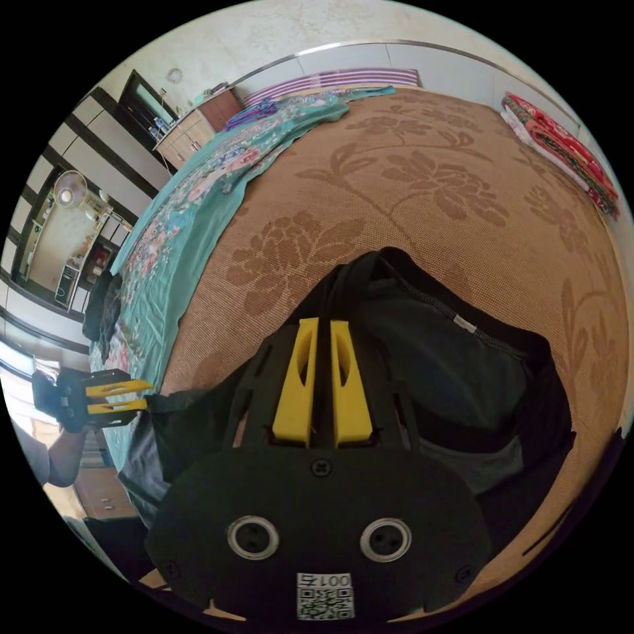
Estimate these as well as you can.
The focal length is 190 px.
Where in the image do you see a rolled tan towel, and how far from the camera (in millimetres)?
I can't answer that: there isn't a rolled tan towel in the photo.
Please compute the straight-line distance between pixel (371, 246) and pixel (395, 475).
Around 222 mm.
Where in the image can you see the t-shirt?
(461, 358)
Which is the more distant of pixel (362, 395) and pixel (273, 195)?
Pixel (273, 195) is farther.
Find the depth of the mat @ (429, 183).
I'd say 209 mm.
